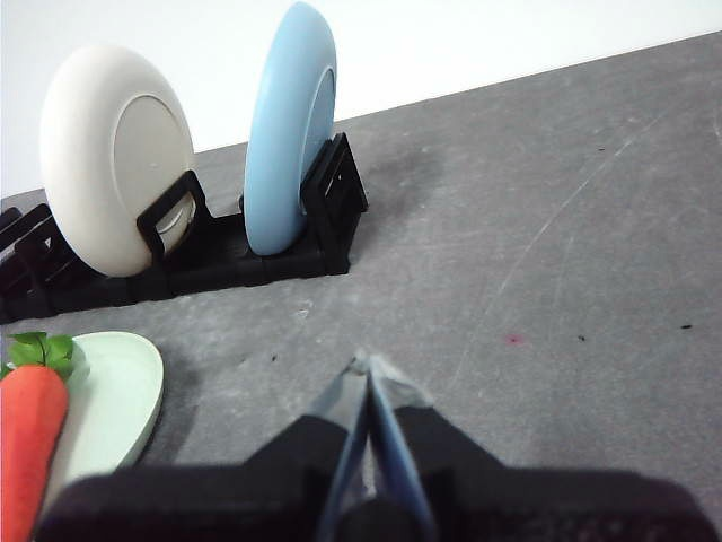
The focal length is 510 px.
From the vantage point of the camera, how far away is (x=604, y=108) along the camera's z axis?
53.3 centimetres

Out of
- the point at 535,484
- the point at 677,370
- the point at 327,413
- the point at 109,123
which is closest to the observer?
the point at 535,484

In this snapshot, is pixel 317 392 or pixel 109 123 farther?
pixel 109 123

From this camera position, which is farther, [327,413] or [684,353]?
[684,353]

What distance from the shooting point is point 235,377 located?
1.117ft

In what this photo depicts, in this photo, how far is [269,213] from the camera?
1.183ft

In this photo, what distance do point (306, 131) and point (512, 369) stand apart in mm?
209

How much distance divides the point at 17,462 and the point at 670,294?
0.38 metres

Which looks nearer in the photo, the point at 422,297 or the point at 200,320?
the point at 422,297

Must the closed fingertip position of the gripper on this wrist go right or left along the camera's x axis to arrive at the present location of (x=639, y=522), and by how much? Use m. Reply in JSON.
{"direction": "right", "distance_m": 0.029}

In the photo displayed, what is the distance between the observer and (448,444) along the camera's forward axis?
87 mm

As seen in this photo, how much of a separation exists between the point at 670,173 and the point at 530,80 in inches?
12.93

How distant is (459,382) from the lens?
282 millimetres

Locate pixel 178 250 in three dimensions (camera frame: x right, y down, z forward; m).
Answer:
(-0.181, -0.018, 0.481)

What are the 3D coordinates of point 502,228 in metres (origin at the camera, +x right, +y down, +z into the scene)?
(0.104, -0.032, 0.398)

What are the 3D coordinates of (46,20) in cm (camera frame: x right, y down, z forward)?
(-47.2, -36.3, 74.1)

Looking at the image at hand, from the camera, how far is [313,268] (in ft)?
1.36

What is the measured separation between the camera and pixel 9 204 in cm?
88.1

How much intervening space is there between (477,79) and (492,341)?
0.51 meters

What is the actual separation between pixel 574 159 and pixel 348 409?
1.390 feet

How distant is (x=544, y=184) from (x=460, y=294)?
15.5 centimetres

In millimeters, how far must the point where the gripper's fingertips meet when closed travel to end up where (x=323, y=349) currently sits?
208

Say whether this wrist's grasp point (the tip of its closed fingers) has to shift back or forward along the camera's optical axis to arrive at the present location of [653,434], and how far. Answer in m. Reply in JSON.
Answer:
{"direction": "forward", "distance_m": 0.093}

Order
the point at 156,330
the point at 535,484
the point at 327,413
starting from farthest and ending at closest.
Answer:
the point at 156,330, the point at 327,413, the point at 535,484

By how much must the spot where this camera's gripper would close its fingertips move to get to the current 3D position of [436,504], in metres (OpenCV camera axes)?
(0.009, 0.005, -0.066)

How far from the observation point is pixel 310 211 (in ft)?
1.26

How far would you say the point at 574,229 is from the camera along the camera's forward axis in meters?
0.37
